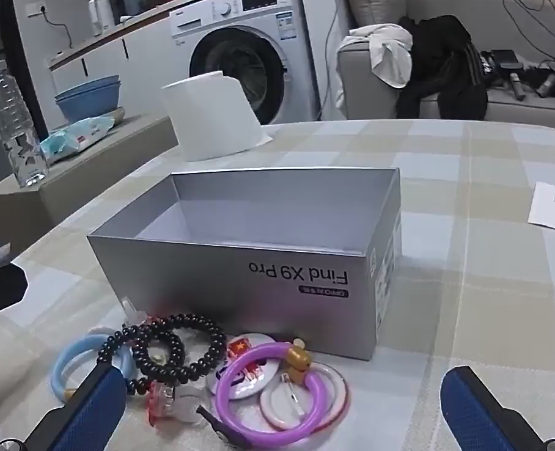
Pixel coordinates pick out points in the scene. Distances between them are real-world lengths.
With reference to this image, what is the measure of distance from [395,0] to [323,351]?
1506 millimetres

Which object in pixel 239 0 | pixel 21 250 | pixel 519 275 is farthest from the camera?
pixel 239 0

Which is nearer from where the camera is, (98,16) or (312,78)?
(312,78)

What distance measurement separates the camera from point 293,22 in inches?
50.39

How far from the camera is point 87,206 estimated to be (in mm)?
477

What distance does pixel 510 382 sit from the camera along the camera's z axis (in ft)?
0.466

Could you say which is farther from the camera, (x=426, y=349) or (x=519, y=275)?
(x=519, y=275)

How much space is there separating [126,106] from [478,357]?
208.3 cm

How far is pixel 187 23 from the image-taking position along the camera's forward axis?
1.425 metres

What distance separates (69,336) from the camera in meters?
0.237

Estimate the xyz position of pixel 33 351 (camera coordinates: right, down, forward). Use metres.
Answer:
(-0.184, 0.089, 0.227)

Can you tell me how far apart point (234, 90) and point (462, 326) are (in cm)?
46.8

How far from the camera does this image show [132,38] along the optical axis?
1.668 meters

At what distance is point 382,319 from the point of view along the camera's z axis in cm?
19.9

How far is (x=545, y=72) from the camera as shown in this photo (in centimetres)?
93.5

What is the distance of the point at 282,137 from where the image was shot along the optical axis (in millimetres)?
555

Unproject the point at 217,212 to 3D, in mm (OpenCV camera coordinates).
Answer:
(-48, -10, 297)

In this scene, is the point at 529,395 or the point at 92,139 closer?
the point at 529,395

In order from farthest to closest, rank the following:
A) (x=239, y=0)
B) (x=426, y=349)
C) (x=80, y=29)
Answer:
(x=80, y=29) → (x=239, y=0) → (x=426, y=349)

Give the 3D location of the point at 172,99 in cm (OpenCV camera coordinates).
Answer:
(-14.9, -18.2, 50.5)

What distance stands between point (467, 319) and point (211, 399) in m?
0.144

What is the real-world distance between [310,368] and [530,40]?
5.454ft

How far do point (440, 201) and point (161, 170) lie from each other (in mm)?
393
